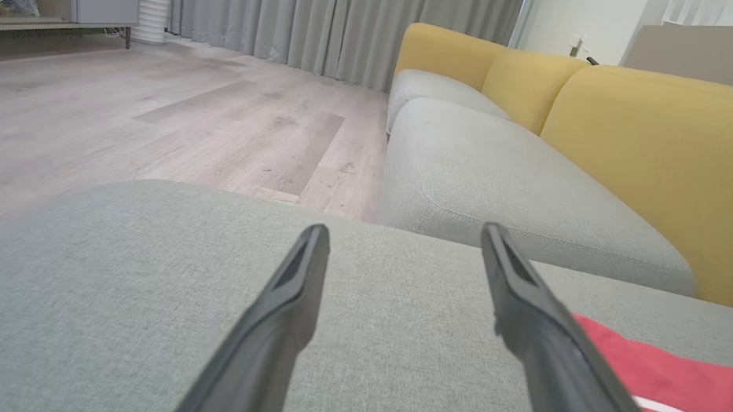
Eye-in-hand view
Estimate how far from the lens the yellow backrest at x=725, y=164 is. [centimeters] 68.4 centimeters
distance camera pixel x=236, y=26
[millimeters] 3458 millimeters
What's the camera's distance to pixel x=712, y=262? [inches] 26.0 inches
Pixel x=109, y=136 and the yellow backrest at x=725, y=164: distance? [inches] 66.9 inches
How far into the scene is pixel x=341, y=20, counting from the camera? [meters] 3.389 meters
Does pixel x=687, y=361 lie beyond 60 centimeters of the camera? no
